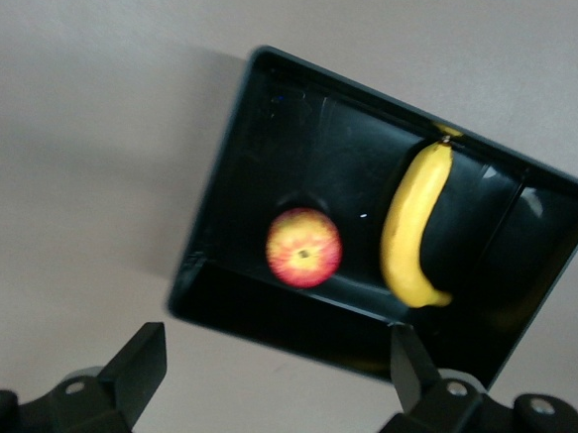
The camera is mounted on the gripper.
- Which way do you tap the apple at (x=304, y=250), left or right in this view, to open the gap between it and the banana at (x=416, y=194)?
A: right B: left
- B: left
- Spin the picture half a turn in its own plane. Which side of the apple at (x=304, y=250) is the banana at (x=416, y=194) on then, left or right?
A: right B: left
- B: left
